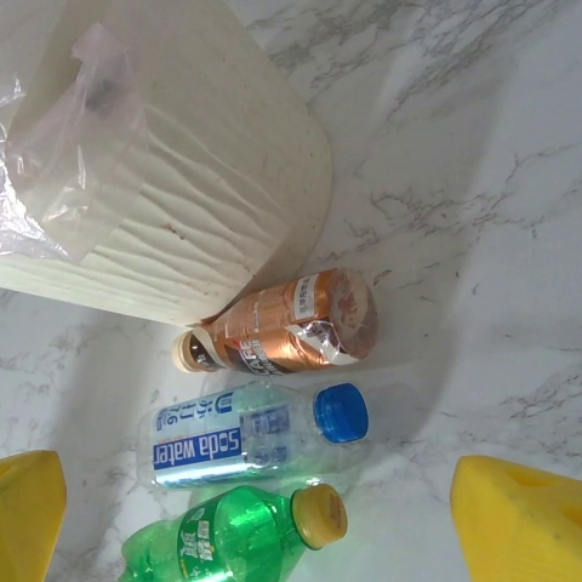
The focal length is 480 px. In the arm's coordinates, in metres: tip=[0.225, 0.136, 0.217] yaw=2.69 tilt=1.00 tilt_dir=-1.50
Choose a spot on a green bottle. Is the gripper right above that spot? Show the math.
Green bottle: at (232, 534)
Where the gripper would land: (506, 487)
Offset right in the image ~ -0.134 m
Offset up in the image ~ -0.025 m
Image right, in the arm's axes = (cos(yaw), sin(yaw)) = (cos(2.69), sin(2.69)) = (-0.900, 0.436)
Image up, in the arm's axes = (-sin(yaw), cos(yaw)) = (-0.436, -0.900)
Move = offset right * image right + offset up * image up = -0.134 * (-0.900, 0.436) + (-0.025) * (-0.436, -0.900) = (0.132, -0.036) m
New position = tip + move = (0.225, 0.136) + (0.132, -0.036) = (0.357, 0.100) m
Length of the move = sqrt(0.132**2 + (-0.036)**2) = 0.137 m
Lined up (within 0.02 m)? 0.137 >= 0.02, so no
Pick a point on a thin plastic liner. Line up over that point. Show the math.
Thin plastic liner: at (13, 132)
Where the gripper would land: (506, 487)
Offset right in the image ~ -0.083 m
Offset up in the image ~ 0.110 m
Image right, in the arm's axes = (cos(yaw), sin(yaw)) = (cos(2.69), sin(2.69)) = (-0.900, 0.436)
Image up, in the arm's axes = (-sin(yaw), cos(yaw)) = (-0.436, -0.900)
Move = offset right * image right + offset up * image up = -0.083 * (-0.900, 0.436) + 0.110 * (-0.436, -0.900) = (0.027, -0.135) m
New position = tip + move = (0.225, 0.136) + (0.027, -0.135) = (0.252, 0.001) m
Length of the move = sqrt(0.027**2 + (-0.135)**2) = 0.138 m
Lined up before moving (within 0.02 m)? 0.138 >= 0.02, so no
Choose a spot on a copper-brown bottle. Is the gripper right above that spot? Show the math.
Copper-brown bottle: at (286, 321)
Where the gripper would land: (506, 487)
Offset right in the image ~ -0.089 m
Offset up in the image ~ 0.089 m
Image right, in the arm's axes = (cos(yaw), sin(yaw)) = (cos(2.69), sin(2.69)) = (-0.900, 0.436)
Image up, in the arm's axes = (-sin(yaw), cos(yaw)) = (-0.436, -0.900)
Move = offset right * image right + offset up * image up = -0.089 * (-0.900, 0.436) + 0.089 * (-0.436, -0.900) = (0.041, -0.119) m
New position = tip + move = (0.225, 0.136) + (0.041, -0.119) = (0.266, 0.017) m
Length of the move = sqrt(0.041**2 + (-0.119)**2) = 0.126 m
Lined up (within 0.02 m)? 0.126 >= 0.02, so no
